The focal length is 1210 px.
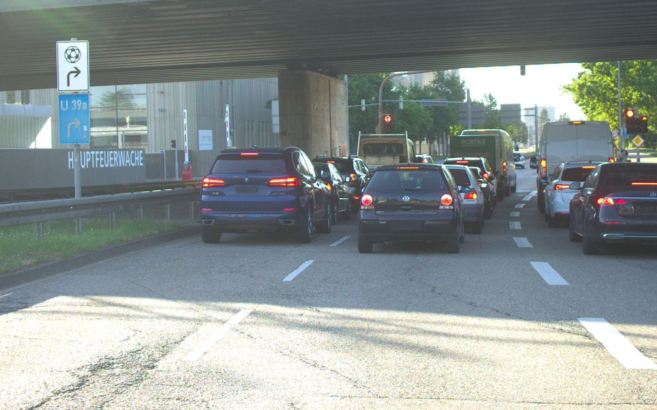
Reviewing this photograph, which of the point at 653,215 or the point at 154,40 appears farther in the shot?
the point at 154,40

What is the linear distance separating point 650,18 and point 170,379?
2719 cm

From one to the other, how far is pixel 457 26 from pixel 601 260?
1675 cm

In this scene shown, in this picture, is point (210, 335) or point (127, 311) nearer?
point (210, 335)

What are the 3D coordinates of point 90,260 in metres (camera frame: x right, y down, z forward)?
(-3.39, 0.78, 17.29)

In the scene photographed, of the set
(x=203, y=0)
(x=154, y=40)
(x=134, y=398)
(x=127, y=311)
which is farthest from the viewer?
(x=154, y=40)

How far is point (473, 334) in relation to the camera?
10.5m

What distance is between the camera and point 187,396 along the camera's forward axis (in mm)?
7821

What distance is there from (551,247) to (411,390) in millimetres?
12612

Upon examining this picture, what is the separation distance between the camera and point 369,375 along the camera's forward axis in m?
8.54

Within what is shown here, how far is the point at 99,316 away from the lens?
451 inches

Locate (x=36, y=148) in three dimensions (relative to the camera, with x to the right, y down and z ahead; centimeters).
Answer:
(-1625, -315, 6757)

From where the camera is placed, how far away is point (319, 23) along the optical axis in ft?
106

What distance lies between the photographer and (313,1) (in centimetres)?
2749

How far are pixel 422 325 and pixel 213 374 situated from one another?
9.29 feet

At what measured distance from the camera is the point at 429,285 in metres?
14.4

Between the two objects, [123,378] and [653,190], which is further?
[653,190]

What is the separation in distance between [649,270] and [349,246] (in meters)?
5.68

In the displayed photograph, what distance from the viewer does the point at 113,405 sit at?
24.5 feet

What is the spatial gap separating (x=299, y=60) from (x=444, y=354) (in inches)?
1466

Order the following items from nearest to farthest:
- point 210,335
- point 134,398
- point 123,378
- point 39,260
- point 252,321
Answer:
1. point 134,398
2. point 123,378
3. point 210,335
4. point 252,321
5. point 39,260

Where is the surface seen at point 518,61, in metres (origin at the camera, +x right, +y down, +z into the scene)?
(7.68, -5.78, 49.10)

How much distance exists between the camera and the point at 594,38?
38.6 m
